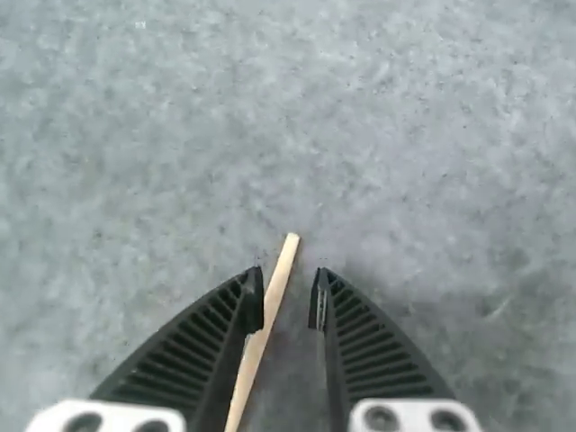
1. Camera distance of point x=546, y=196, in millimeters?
about 154mm
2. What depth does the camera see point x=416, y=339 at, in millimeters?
about 135mm
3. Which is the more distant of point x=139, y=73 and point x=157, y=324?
point x=139, y=73
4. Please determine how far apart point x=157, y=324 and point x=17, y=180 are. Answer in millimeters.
about 82mm
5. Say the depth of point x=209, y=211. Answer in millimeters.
about 152mm
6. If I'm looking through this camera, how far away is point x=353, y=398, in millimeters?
about 80mm
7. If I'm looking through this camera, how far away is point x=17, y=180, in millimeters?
about 157mm
